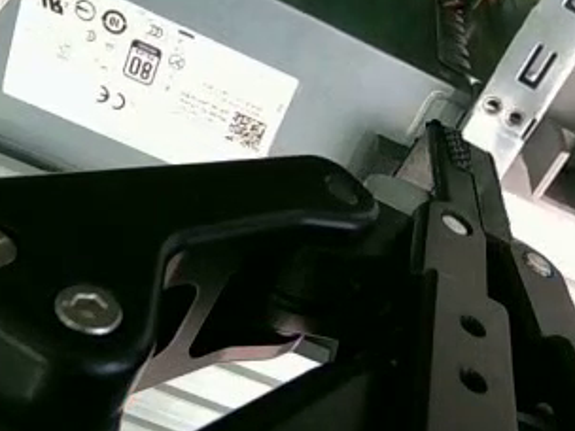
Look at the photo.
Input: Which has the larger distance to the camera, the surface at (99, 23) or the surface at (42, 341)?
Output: the surface at (99, 23)
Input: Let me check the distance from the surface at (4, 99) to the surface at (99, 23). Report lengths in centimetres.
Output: approximately 4.0 cm
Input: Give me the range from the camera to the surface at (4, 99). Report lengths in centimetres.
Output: approximately 23.2 cm
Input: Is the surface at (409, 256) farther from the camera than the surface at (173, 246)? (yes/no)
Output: yes
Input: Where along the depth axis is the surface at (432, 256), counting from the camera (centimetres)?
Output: approximately 11.0 cm
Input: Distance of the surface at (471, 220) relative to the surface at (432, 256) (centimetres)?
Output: approximately 2.2 cm
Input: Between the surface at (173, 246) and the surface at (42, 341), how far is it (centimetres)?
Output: approximately 2.2 cm
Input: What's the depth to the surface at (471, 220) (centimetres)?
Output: approximately 12.9 cm
